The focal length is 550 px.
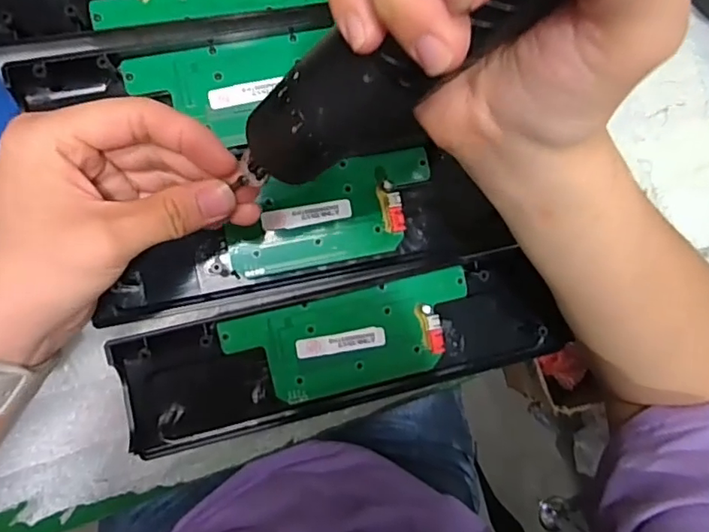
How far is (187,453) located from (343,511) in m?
0.159

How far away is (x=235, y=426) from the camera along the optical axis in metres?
0.304

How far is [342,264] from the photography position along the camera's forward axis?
1.014 ft

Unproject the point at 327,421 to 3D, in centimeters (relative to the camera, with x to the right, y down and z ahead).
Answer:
(-1.6, 8.9, 31.9)

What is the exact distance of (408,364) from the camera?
313mm

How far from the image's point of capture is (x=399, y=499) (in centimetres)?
43.0

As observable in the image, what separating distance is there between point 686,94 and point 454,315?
7.95 inches

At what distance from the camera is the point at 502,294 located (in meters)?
0.325

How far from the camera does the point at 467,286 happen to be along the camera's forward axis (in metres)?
0.318

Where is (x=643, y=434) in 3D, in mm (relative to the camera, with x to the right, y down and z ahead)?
(151, 88, 291)

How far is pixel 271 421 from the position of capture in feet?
1.008

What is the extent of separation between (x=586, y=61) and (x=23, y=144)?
194 mm

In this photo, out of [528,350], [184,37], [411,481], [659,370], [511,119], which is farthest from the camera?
[411,481]

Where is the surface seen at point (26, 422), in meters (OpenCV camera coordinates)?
(-0.171, 0.082, 0.290)

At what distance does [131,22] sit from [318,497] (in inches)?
13.61

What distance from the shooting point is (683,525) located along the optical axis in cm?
24.5

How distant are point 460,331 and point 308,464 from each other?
0.216 m

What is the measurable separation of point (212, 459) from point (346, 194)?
0.165 meters

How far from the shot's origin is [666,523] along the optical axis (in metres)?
0.250

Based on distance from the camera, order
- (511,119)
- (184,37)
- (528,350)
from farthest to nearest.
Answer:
(528,350) → (184,37) → (511,119)

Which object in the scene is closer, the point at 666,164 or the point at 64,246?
the point at 64,246

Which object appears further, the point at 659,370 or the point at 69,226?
the point at 659,370

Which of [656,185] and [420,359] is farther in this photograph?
[656,185]
